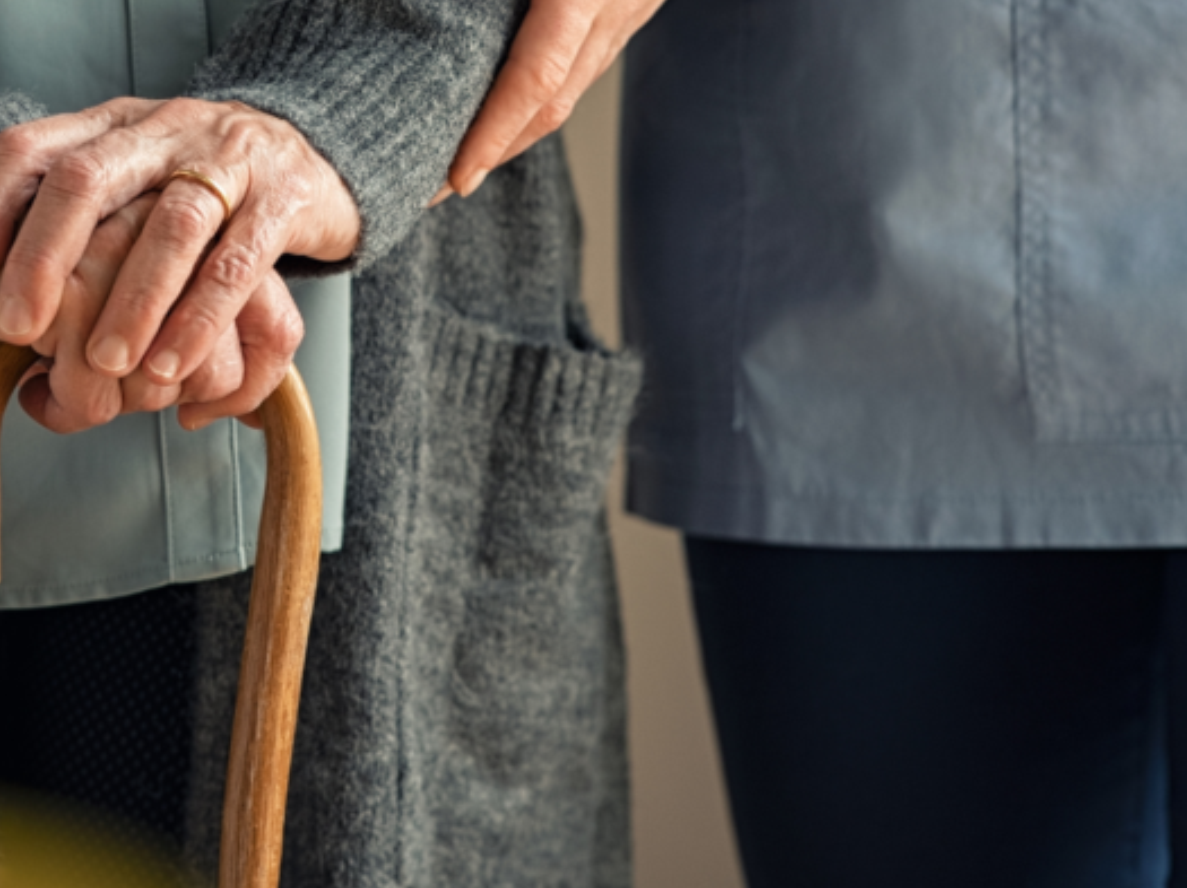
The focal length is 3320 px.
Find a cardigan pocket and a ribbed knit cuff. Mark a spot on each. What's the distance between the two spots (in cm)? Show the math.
Cardigan pocket: at (512, 624), depth ≈ 113.0 cm
Ribbed knit cuff: at (347, 111), depth ≈ 96.7 cm
Gap across the image ≈ 18.0 cm
Depth gap = 113.0 - 96.7 = 16.3 cm
Straight-line distance = √(gap across the image² + depth gap²) = √(18.0² + 16.3²) = 24.3 cm
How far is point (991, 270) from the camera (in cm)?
111.9
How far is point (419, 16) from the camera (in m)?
0.998
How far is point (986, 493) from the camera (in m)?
1.127
